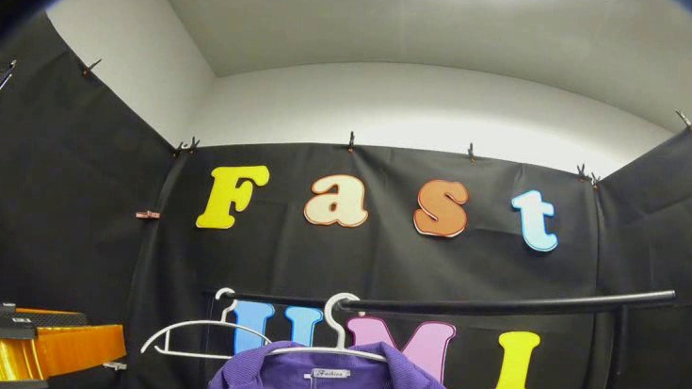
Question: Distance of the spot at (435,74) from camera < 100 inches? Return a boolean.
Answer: True

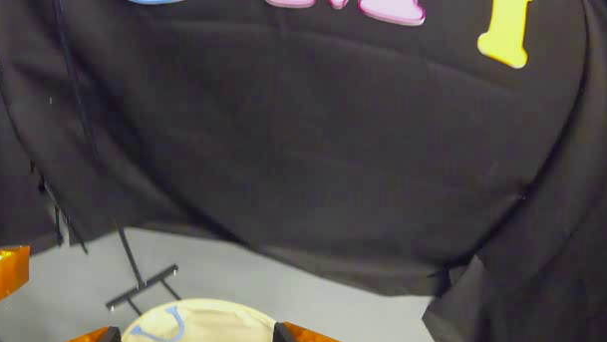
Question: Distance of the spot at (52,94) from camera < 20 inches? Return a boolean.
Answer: False

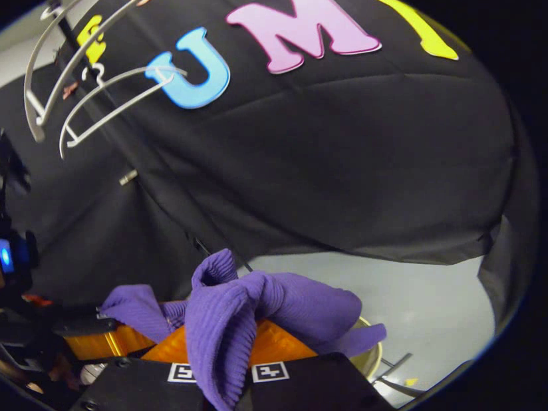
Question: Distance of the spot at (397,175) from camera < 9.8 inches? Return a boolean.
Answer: False

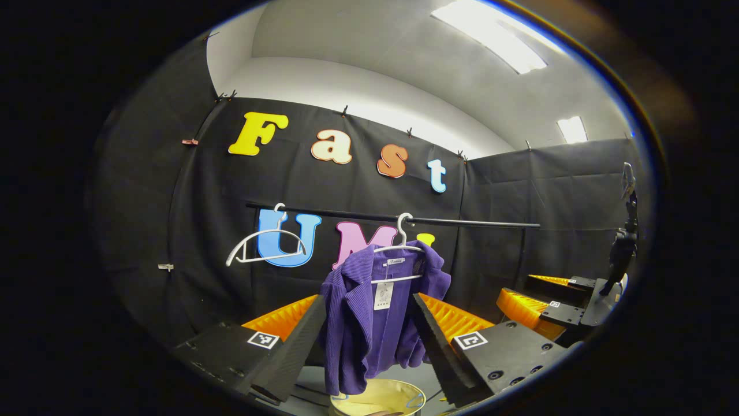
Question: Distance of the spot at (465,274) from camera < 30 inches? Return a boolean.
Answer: False

